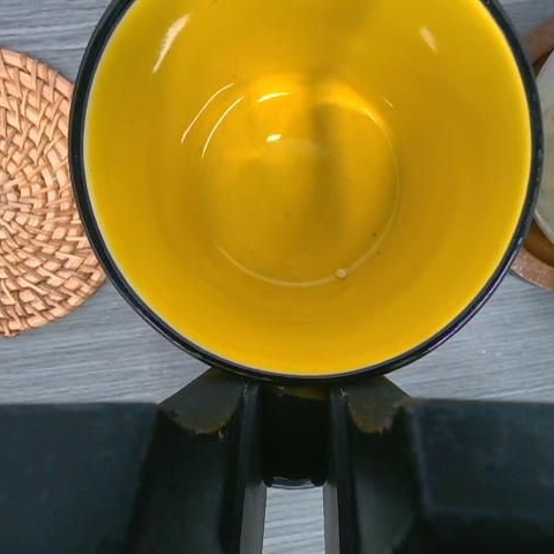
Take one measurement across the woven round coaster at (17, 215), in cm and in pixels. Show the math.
Actual size ~ 10.4 cm
Opposite edges: (17, 53), (17, 334)
Size in the image = 334 - 53 = 281 px
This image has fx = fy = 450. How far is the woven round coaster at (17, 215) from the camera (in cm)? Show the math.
Distance from the camera = focal length * actual size / size in the image = 450 * 10.4 / 281 = 16.7 cm
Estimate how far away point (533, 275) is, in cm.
17.5
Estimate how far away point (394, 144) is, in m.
0.135
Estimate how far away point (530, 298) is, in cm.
18.8
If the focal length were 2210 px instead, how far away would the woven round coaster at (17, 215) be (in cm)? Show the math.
Distance from the camera = focal length * actual size / size in the image = 2210 * 10.4 / 281 = 81.8 cm
